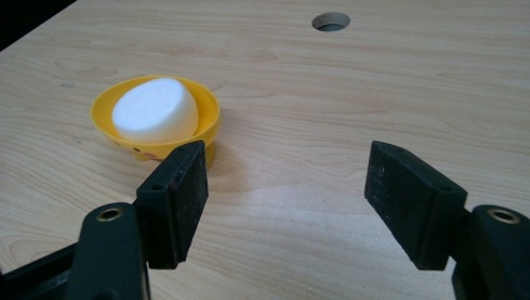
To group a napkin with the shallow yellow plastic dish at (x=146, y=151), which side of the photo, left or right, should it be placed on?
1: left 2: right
1
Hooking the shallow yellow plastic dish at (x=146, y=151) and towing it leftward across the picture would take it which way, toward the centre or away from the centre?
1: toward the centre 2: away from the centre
2
